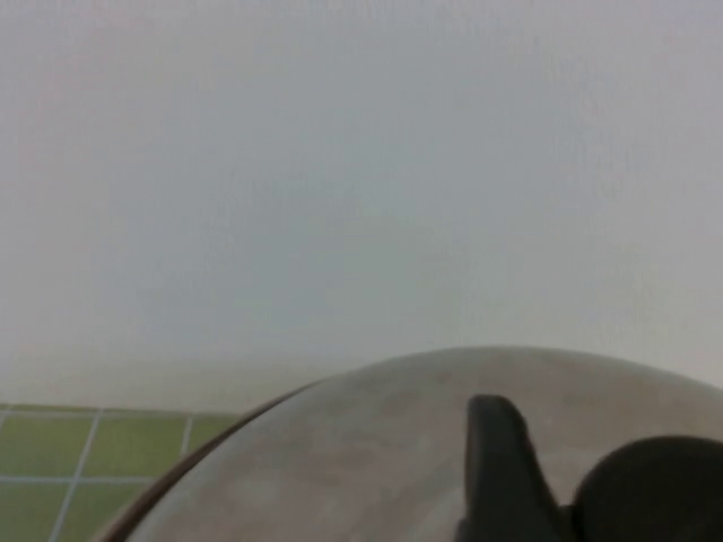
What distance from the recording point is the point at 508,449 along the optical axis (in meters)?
0.092

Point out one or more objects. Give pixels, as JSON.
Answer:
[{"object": "lid dome", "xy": [362, 452]}, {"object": "knob", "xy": [661, 491]}]

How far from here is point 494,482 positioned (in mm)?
83

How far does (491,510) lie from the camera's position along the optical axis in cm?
7.7

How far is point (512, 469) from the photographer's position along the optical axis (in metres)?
0.087

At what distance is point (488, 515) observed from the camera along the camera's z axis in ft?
0.249

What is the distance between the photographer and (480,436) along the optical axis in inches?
3.80
